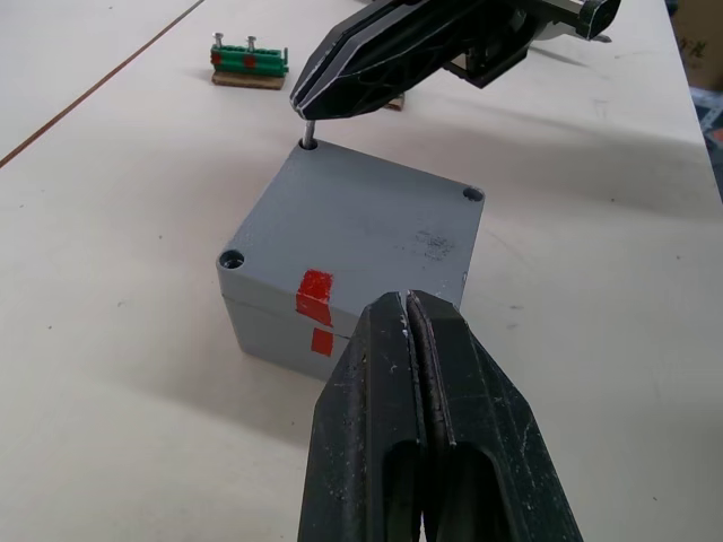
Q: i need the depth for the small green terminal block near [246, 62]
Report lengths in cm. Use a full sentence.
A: The small green terminal block near [246, 62] has a depth from the camera of 27.7 cm.
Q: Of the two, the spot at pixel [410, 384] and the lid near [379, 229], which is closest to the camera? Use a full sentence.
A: Comparing the spot at pixel [410, 384] and the lid near [379, 229], the smaller distance from the camera belongs to the spot at pixel [410, 384].
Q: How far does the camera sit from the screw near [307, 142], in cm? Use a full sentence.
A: In this image, the depth of the screw near [307, 142] is roughly 17.3 cm.
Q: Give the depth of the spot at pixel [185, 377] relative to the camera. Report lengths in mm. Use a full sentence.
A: Along the camera's viewing axis, the spot at pixel [185, 377] is 165 mm out.
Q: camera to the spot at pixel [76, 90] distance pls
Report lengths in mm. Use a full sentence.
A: Looking through the camera, the spot at pixel [76, 90] is about 258 mm away.
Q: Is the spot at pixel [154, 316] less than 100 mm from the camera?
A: no
